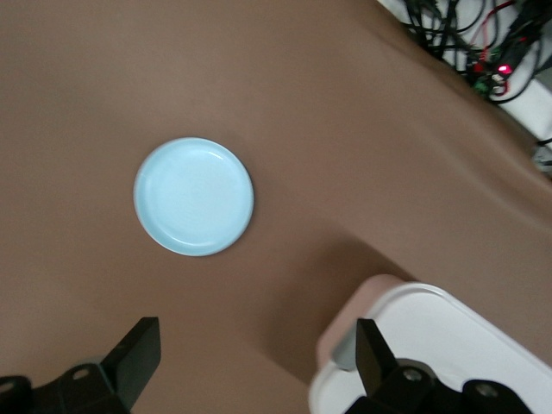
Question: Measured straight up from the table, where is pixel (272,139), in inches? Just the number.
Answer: 0

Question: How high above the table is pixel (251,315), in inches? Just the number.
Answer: 0

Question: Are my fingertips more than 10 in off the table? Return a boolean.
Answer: True

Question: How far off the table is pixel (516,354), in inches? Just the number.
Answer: 6

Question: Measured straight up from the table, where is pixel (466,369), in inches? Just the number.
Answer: 6

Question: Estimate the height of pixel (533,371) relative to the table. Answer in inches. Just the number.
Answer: 6

